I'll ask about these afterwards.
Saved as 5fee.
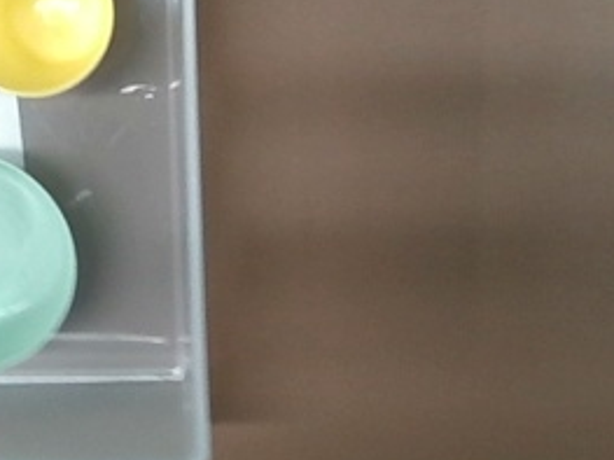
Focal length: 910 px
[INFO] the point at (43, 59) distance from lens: 18 in
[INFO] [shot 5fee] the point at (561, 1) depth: 20 in
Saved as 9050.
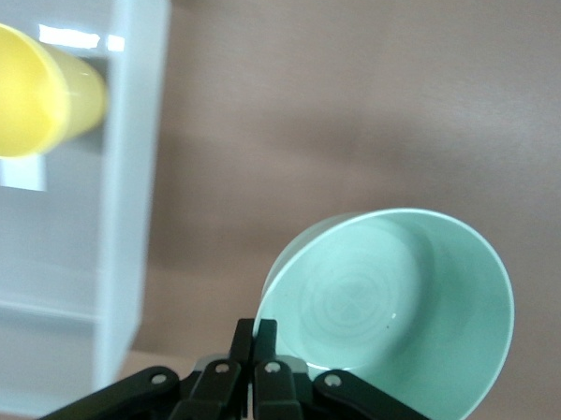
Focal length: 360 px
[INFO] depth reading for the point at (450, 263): 7 in
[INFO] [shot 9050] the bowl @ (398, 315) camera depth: 8 in
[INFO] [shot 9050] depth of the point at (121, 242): 10 in
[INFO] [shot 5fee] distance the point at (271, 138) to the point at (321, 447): 7 in
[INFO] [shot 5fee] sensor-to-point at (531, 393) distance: 22 in
